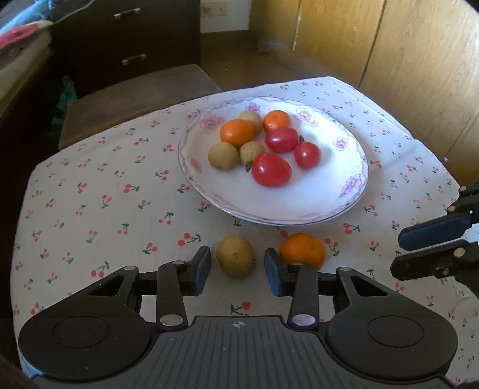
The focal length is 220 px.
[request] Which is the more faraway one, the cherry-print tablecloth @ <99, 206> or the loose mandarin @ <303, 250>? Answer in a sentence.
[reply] Between the cherry-print tablecloth @ <99, 206> and the loose mandarin @ <303, 250>, the more distant from the lens is the cherry-print tablecloth.
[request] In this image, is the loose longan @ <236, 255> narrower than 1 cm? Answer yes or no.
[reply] no
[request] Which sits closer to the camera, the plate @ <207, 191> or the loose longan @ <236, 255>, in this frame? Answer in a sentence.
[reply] Of the plate @ <207, 191> and the loose longan @ <236, 255>, the camera is closer to the loose longan.
